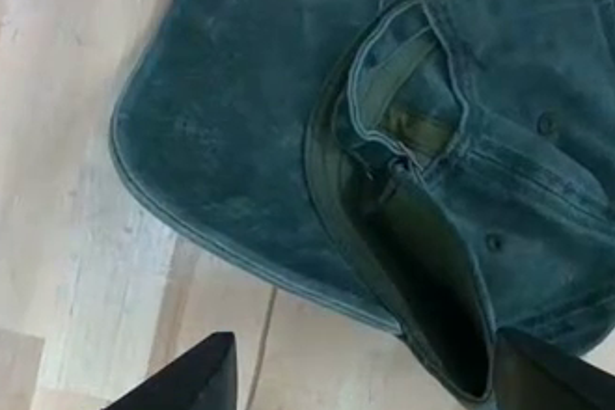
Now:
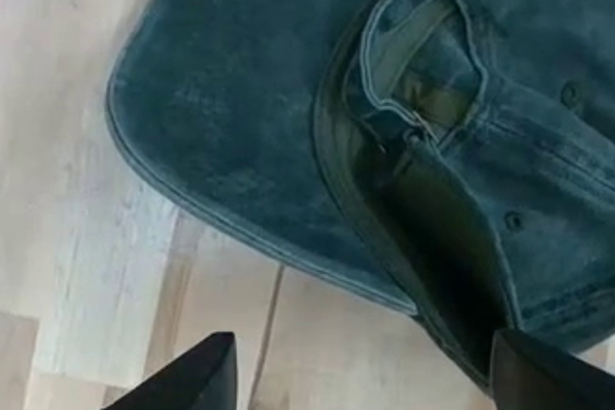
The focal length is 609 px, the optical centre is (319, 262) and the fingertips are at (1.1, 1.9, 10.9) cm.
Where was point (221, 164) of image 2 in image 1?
[217, 192]
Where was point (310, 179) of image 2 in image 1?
[301, 206]
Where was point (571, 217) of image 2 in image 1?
[547, 239]
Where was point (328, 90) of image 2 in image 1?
[319, 122]
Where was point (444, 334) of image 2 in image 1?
[427, 352]
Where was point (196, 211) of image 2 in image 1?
[193, 237]
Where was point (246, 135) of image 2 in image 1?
[241, 164]
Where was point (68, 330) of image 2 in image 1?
[71, 348]
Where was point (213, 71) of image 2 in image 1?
[210, 105]
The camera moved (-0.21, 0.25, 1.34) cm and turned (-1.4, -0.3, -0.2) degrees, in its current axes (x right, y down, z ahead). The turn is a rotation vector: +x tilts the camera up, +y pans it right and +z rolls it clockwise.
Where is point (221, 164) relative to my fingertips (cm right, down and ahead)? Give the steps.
Same point in image 1: (217, 192)
Lens distortion: small
Without the rotation = (217, 192) rotated by (1.4, 0.3, 0.2) degrees = (220, 177)
Parallax in y = 177 − 164 = 13 px
Pixels from centre = 177 − 262 = -85 px
Depth = (focal length × move down − pixels from centre × move ahead) ÷ parallax = (609 × 0.25 − (-85) × 1.34) ÷ 13 = (152.25 − (-113.9)) ÷ 13 = 266.15 ÷ 13 = 20.5 cm
Right of the camera = (x − centre x) × depth ÷ focal length = (221 − 319) × 20.5 ÷ 609 = -3.3 cm
Down from the camera = (y − centre y) × depth ÷ focal length = (164 − 262) × 20.5 ÷ 609 = -3.3 cm
From the fingertips = (right, down, depth) − fingertips = (-3.3, -3.3, 20.5) − (1.1, 1.9, 10.9) = (-4.4, -5.2, 9.6) cm
Would closing now pinch that exact spot? no
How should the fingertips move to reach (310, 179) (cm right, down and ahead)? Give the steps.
Same point in image 1: (301, 206)
Lens distortion: small
Without the rotation = (301, 206) rotated by (1.4, 0.3, 0.2) degrees = (304, 191)
Parallax in y = 191 − 179 = 12 px
Pixels from centre = 191 − 262 = -71 px
Depth = (focal length × move down − pixels from centre × move ahead) ÷ parallax = (609 × 0.25 − (-71) × 1.34) ÷ 12 = (152.25 − (-95.14)) ÷ 12 = 247.39 ÷ 12 = 20.6 cm
Right of the camera = (x − centre x) × depth ÷ focal length = (310 − 319) × 20.6 ÷ 609 = -0.3 cm
Down from the camera = (y − centre y) × depth ÷ focal length = (179 − 262) × 20.6 ÷ 609 = -2.8 cm
From the fingertips = (right, down, depth) − fingertips = (-0.3, -2.8, 20.6) − (1.1, 1.9, 10.9) = (-1.4, -4.7, 9.7) cm
Would closing now pinch that exact spot? no
